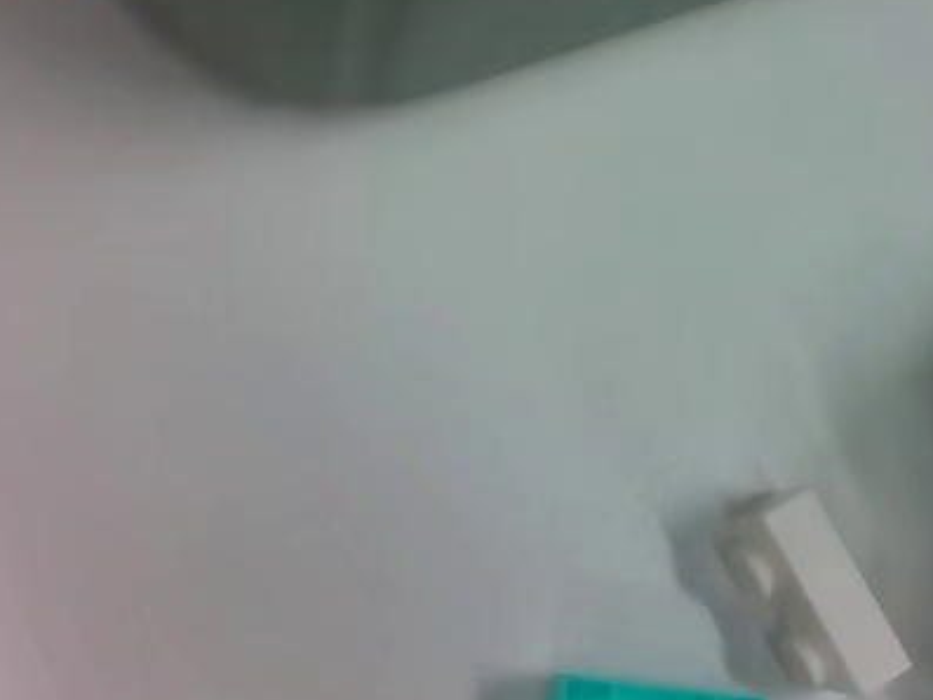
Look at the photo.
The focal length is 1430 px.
Input: Quick question, how long is the white block at (790,562)? Answer in a sentence.
Output: The physical length of the white block at (790,562) comes to roughly 3.1 centimeters.
Input: I'm curious how wide the white block at (790,562) is. Answer in a sentence.
Output: From the image, the width of the white block at (790,562) is estimated at 1.5 centimeters.
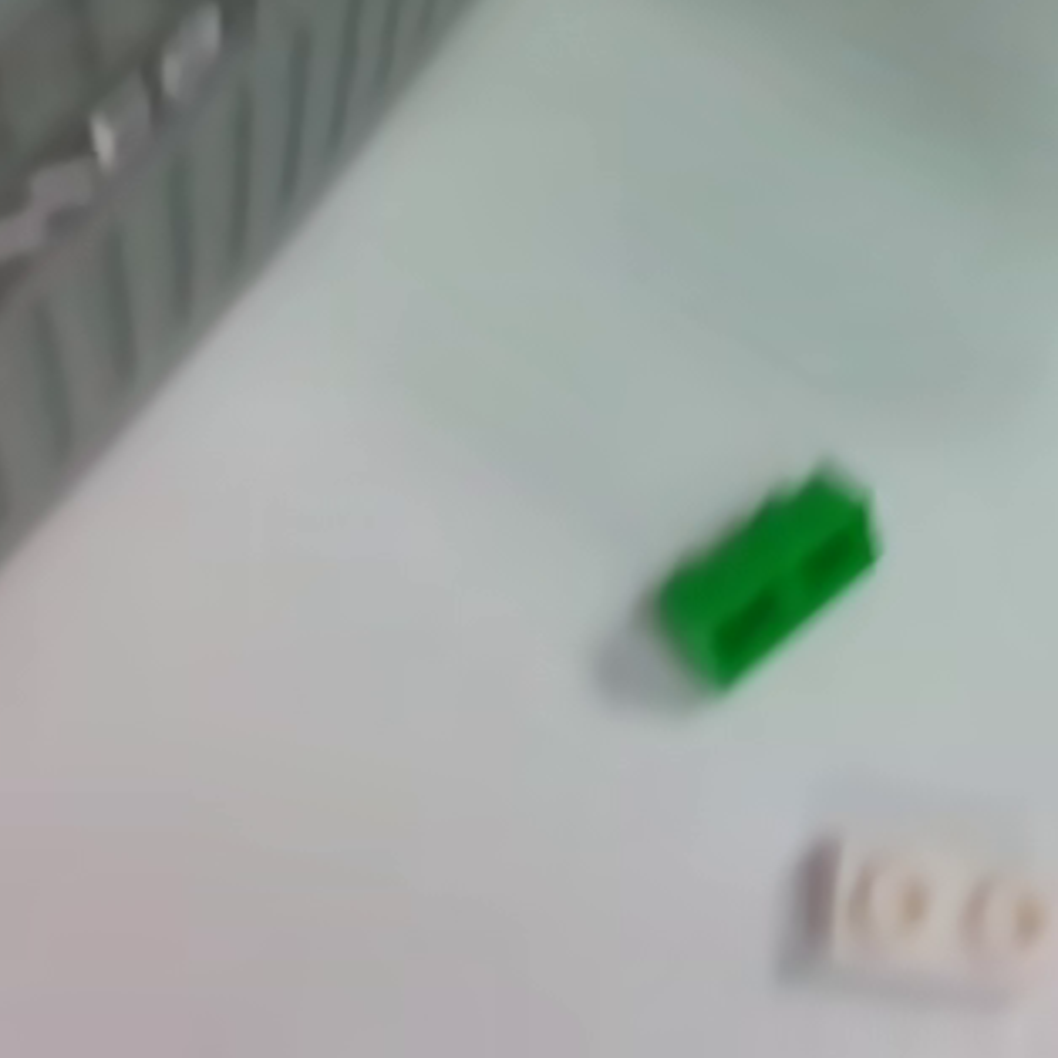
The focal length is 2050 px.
Input: Quick question, how long is the small green block at (749,594)? Answer in a sentence.
Output: The physical length of the small green block at (749,594) comes to roughly 3.2 centimeters.
Input: I'm curious how wide the small green block at (749,594) is. Answer in a sentence.
Output: From the image, the width of the small green block at (749,594) is estimated at 1.6 centimeters.
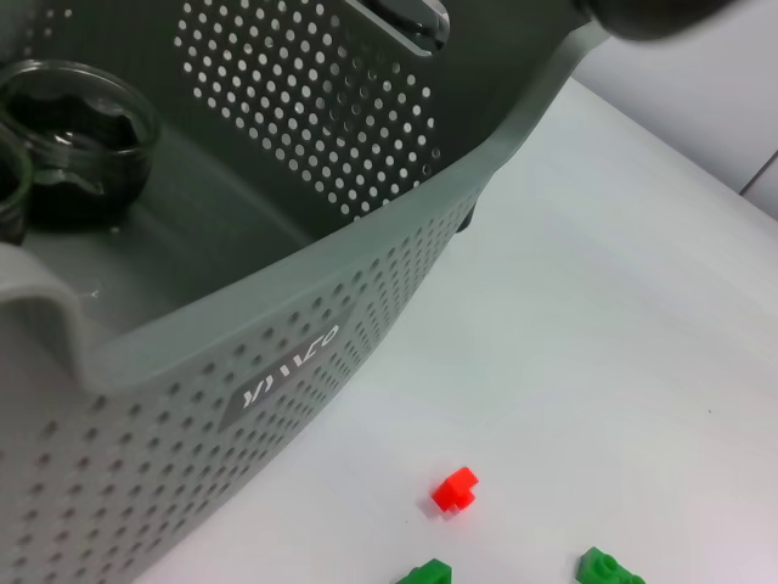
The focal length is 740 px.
Input: Quick question, how long is the small red block at (452,495)? Answer in a sentence.
Output: The physical length of the small red block at (452,495) comes to roughly 2.1 centimeters.
Input: I'm curious how wide the small red block at (452,495) is. Answer in a sentence.
Output: From the image, the width of the small red block at (452,495) is estimated at 1.5 centimeters.
